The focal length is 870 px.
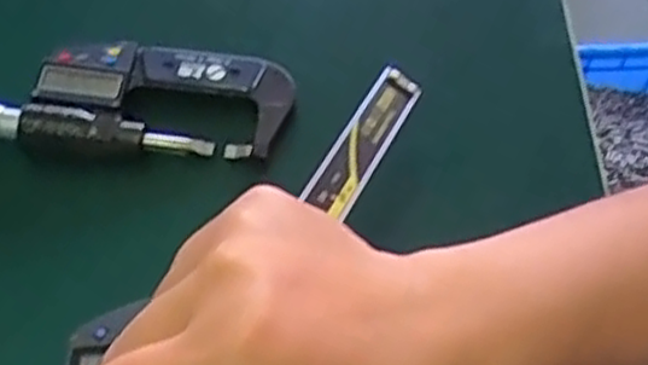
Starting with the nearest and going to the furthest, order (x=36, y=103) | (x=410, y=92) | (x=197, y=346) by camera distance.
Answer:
(x=197, y=346), (x=410, y=92), (x=36, y=103)

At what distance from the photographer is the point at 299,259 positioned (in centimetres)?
23.2

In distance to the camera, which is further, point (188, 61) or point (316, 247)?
point (188, 61)

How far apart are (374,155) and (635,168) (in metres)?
0.836

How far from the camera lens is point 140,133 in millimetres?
380

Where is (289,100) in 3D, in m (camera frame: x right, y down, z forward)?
(-0.016, -0.036, 0.397)

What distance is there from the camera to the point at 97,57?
394 millimetres

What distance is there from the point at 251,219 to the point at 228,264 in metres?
0.023

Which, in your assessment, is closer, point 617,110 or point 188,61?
point 188,61

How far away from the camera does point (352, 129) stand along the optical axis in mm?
311

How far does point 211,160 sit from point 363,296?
0.161 metres

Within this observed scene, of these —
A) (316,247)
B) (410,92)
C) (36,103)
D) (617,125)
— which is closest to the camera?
(316,247)

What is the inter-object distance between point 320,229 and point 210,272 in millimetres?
49

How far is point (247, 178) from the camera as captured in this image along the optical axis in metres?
0.388

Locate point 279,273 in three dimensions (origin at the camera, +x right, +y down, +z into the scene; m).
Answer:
(-0.011, 0.023, 0.221)

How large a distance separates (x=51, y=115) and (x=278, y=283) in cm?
19.9

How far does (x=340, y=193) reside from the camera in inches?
11.60

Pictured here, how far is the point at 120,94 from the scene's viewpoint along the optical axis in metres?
0.384

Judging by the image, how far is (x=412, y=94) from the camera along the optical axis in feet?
1.095

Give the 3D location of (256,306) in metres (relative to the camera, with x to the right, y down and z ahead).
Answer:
(-0.016, 0.029, 0.207)

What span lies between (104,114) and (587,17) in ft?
4.189

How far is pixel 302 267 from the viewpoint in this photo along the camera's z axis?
0.229 metres

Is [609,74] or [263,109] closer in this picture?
[263,109]
